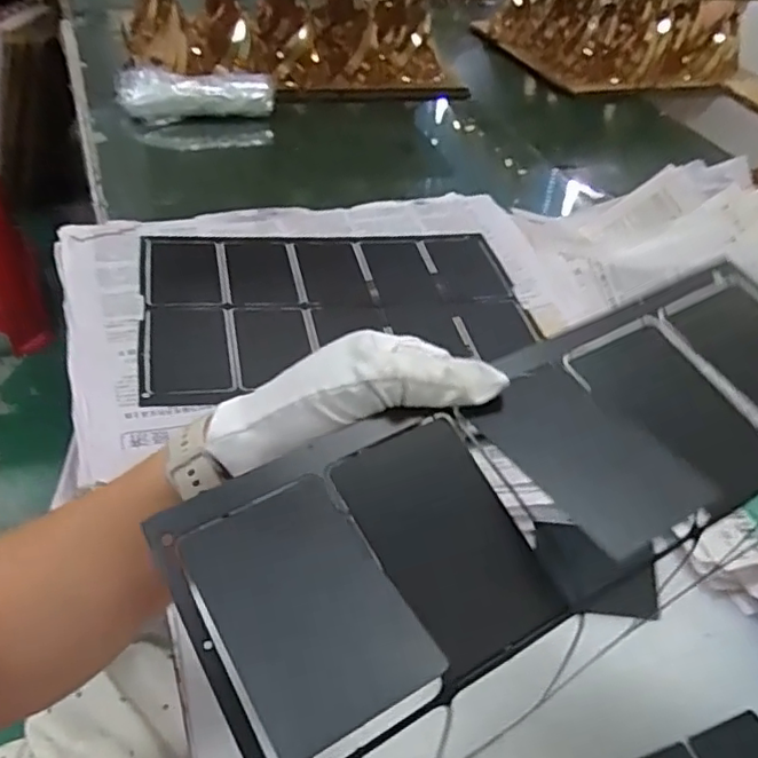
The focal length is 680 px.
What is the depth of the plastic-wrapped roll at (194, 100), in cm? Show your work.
Opposite edges: (116, 95), (274, 95)
True size ≈ 20.8 cm
Size in pixels = 274 − 116 = 158 px
Distance = focal length × true size / size in pixels = 680 × 20.8 / 158 = 89.5 cm
